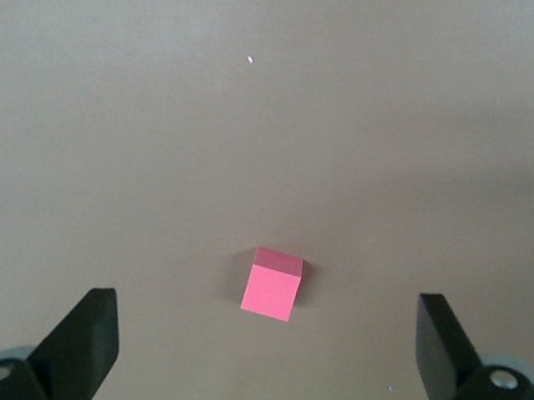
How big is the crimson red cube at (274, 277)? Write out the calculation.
Physical size: about 7.8 cm
Edges: (264, 315), (282, 253)
Size in pixels = sqrt((282 - 264)^2 + (315 - 253)^2) = 65 px
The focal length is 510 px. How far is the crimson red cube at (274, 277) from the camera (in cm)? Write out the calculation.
Distance = focal length * physical size / size in pixels = 510 * 7.8 / 65 = 61.2 cm
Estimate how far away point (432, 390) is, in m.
0.13
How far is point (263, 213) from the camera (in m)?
0.66
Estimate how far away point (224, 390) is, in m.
0.70
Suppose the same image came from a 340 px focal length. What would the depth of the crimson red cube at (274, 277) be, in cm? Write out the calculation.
Distance = focal length * physical size / size in pixels = 340 * 7.8 / 65 = 40.8 cm
